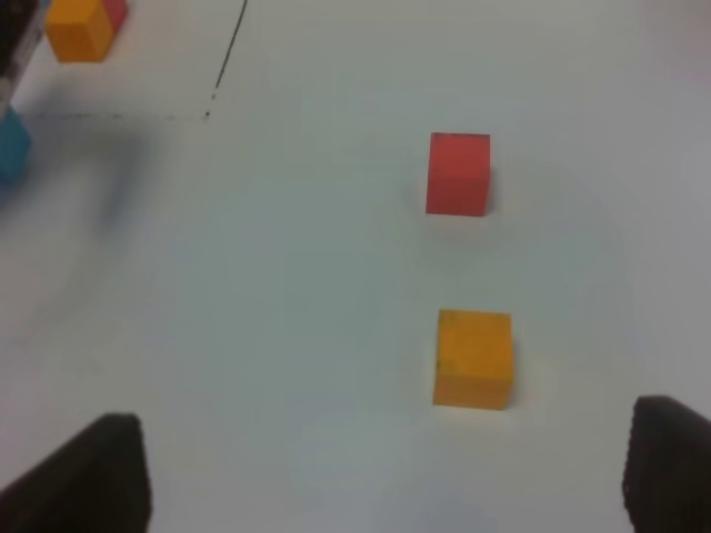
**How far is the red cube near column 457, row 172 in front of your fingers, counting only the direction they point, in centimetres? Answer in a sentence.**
The approach-axis offset between the TCP and the red cube near column 457, row 172 is 32.7 cm.

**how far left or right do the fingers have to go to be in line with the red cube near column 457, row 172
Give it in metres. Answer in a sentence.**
To be in line with the red cube near column 457, row 172, the fingertips should slide 0.072 m right.

